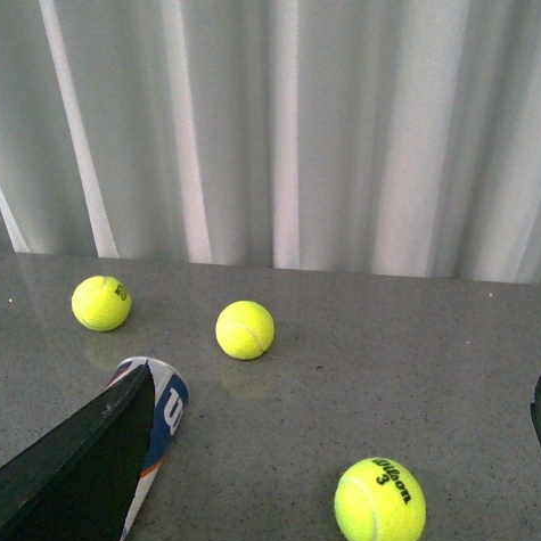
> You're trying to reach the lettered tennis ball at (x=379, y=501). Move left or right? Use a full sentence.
To reach the lettered tennis ball at (x=379, y=501), the hand has to go right.
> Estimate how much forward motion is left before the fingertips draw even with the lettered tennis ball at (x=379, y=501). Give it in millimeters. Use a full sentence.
In the pointing direction, the distance still to close between the jaws and the lettered tennis ball at (x=379, y=501) is 115mm.
